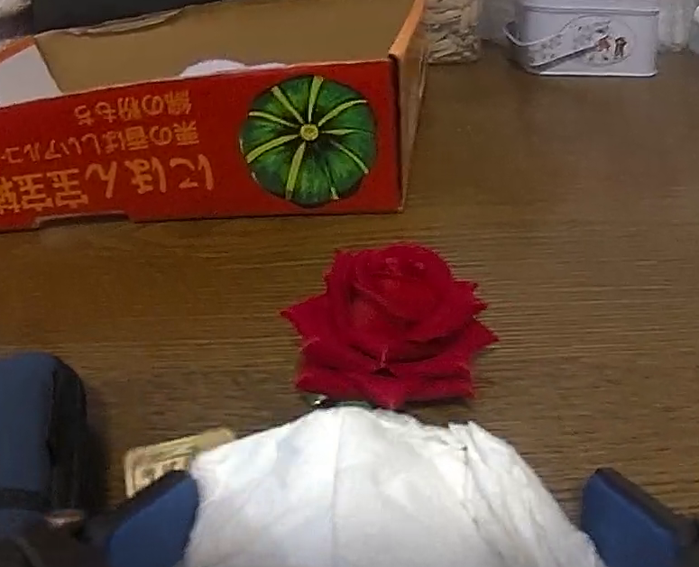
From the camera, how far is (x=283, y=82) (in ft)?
0.86

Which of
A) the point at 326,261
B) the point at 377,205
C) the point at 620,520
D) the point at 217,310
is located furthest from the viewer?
the point at 377,205

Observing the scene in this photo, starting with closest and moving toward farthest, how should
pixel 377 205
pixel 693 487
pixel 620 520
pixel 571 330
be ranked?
pixel 620 520, pixel 693 487, pixel 571 330, pixel 377 205

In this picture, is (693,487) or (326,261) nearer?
(693,487)

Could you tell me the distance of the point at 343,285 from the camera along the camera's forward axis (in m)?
0.20

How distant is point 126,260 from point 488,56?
1.145ft

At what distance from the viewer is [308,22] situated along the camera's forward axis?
1.525 feet

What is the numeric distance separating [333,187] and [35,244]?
15.5cm

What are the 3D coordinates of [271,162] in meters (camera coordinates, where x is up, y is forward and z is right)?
(0.052, 0.286, -0.034)

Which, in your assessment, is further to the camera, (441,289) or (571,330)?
(571,330)

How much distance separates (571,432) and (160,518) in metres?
0.12

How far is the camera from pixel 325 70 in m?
0.26

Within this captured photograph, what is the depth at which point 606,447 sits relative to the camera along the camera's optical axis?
17.0cm

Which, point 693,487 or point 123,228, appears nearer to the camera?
point 693,487

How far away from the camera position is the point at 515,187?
0.31 meters

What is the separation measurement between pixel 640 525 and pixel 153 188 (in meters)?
0.26

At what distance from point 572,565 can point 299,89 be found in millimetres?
212

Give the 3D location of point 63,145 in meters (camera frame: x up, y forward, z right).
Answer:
(0.066, 0.293, -0.136)

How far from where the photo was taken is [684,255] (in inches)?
9.66

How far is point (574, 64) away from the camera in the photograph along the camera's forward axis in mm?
453

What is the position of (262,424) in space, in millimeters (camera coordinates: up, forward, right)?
(-41, 194, -26)

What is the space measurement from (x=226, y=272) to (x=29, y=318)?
0.285 ft

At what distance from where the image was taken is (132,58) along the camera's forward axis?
498 mm
